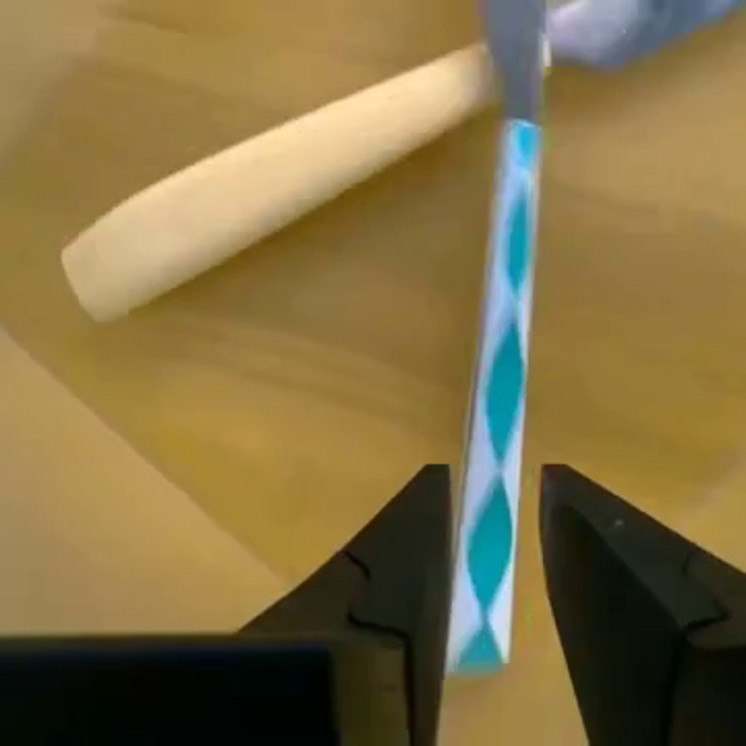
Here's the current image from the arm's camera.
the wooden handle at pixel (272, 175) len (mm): 96
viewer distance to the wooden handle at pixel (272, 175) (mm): 132
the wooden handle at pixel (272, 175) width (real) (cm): 2
